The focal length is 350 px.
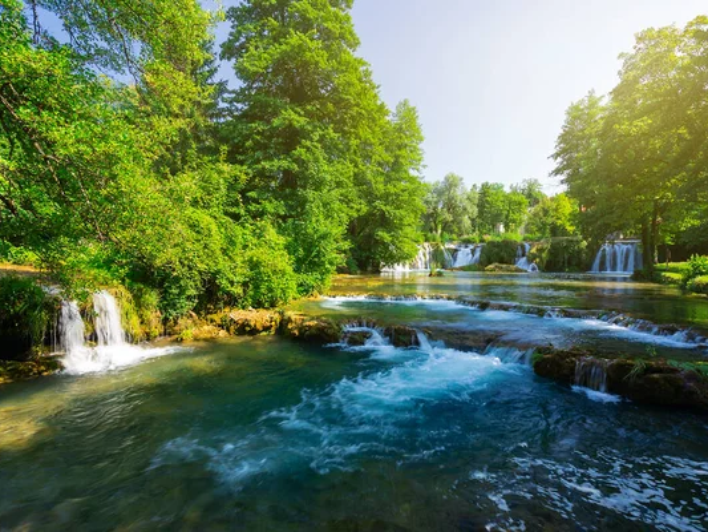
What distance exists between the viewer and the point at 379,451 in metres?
4.56

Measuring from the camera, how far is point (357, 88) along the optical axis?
67.1ft

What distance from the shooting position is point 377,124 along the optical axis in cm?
2414

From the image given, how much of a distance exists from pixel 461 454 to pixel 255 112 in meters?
19.8

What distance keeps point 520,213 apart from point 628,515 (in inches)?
2597

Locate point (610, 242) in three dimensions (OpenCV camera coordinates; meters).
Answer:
(21.71, -1.97, 29.87)

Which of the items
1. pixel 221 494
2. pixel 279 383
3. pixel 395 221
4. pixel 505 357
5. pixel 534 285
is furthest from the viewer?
pixel 395 221

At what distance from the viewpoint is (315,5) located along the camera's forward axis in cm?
1964

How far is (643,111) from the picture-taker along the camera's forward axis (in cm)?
1509

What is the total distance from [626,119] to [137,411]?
23674 millimetres

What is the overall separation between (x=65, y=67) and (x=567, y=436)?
8800mm

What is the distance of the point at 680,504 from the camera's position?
3.52 m

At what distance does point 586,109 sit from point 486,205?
31880mm

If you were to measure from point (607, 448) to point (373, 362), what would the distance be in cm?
466

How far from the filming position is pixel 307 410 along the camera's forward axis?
5.79m

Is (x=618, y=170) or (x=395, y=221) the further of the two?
(x=395, y=221)

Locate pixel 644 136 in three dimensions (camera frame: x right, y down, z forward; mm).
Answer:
(13113, -5849, 15932)

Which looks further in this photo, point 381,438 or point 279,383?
point 279,383

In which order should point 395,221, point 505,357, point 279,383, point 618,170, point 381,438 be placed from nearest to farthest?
point 381,438
point 279,383
point 505,357
point 618,170
point 395,221

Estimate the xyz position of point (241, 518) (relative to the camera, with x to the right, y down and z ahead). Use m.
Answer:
(-1.10, 2.44, 3.33)

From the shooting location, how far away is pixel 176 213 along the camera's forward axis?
23.0ft

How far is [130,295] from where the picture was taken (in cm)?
883

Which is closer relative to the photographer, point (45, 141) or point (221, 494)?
point (221, 494)
